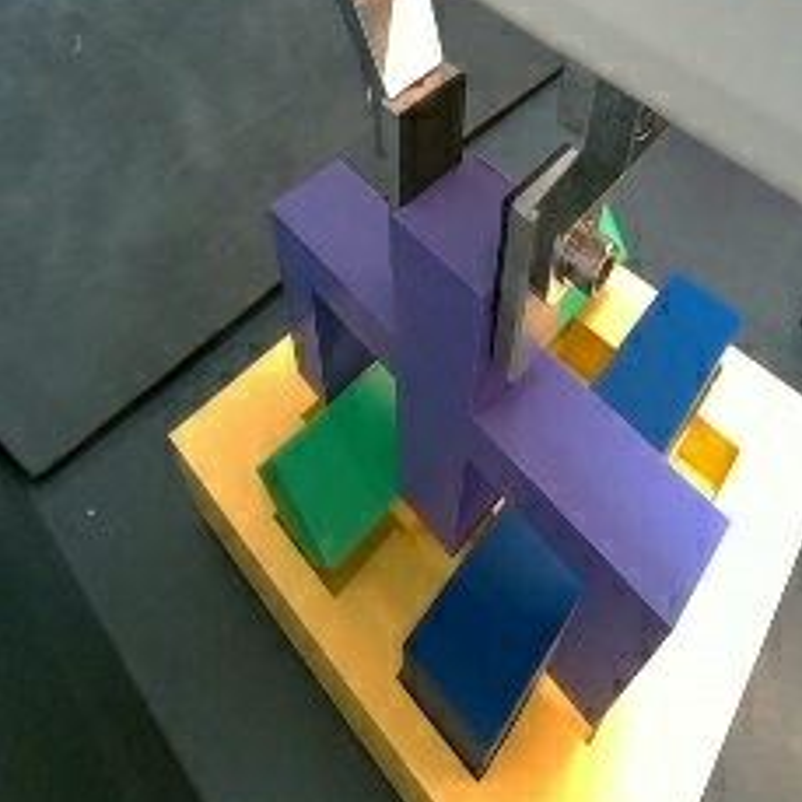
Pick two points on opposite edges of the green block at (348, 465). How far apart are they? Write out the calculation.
Physical size ≈ 4.2 cm
Edge pixels: (309, 422), (386, 508)
Size in the image = √((386 - 309)² + (508 - 422)²) = 115 px
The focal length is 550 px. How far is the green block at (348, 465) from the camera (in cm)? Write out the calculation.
Depth = focal length × physical size / size in the image = 550 × 4.2 / 115 = 20.1 cm
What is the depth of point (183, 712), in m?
0.24
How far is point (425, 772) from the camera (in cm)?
18.6
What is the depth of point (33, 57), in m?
0.29
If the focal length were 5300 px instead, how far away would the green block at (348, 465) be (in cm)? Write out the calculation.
Depth = focal length × physical size / size in the image = 5300 × 4.2 / 115 = 193.6 cm
